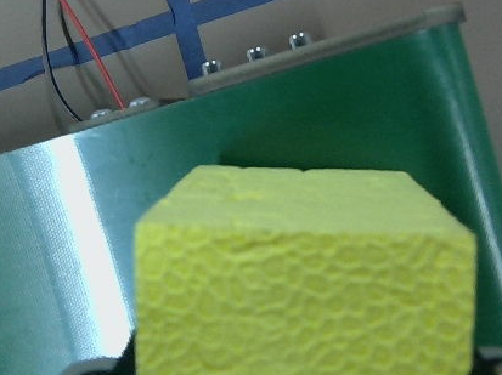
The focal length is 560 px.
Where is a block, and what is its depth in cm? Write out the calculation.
Pixel: (292, 287)
Edge pixels: (136, 284), (473, 284)
Span in the image = 473 - 136 = 337 px
Actual span ~ 6.7 cm
Distance from the camera = focal length * actual span / span in the image = 560 * 6.7 / 337 = 11.1 cm
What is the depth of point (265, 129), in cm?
16.2
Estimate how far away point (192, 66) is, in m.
0.242
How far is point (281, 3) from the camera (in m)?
0.232
